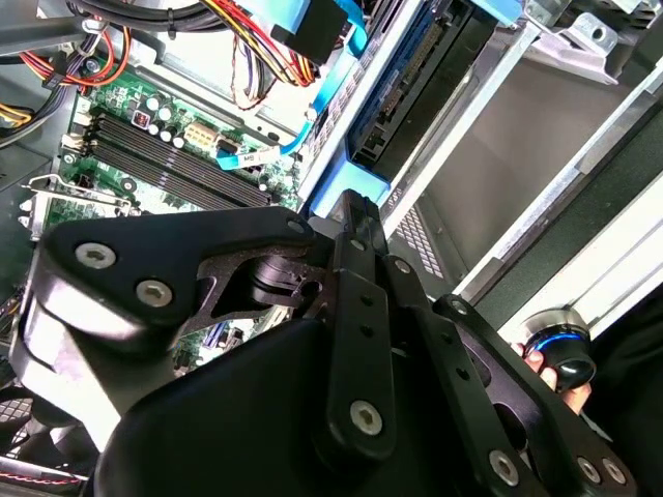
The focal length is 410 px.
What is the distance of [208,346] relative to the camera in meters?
0.398

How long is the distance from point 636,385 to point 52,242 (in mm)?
754

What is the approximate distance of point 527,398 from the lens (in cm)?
9.5

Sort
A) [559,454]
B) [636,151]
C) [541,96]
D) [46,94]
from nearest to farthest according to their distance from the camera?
[559,454] → [636,151] → [541,96] → [46,94]

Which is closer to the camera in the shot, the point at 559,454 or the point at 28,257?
the point at 559,454

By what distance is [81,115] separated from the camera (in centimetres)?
26.4

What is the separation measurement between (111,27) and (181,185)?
0.359 ft

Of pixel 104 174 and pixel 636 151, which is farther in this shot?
pixel 104 174

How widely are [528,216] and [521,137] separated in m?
0.079

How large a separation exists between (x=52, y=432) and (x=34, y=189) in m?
0.170

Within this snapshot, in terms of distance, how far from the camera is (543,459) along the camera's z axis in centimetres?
8.6

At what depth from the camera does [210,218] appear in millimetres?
97

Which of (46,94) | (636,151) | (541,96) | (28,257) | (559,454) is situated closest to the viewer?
(559,454)

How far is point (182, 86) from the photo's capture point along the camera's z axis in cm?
28.0

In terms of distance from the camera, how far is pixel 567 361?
37.6cm

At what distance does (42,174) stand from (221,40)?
0.538 feet

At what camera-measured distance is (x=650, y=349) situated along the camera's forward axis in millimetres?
602

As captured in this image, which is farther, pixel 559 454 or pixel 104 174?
pixel 104 174

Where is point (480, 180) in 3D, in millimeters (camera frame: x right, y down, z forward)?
(89, -39, 242)

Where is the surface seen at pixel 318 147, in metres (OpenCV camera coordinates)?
(-0.005, -0.043, 0.178)

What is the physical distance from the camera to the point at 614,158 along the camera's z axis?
0.462 ft

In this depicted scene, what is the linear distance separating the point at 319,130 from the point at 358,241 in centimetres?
9.6

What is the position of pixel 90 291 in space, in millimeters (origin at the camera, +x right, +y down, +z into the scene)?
(-39, 7, 65)
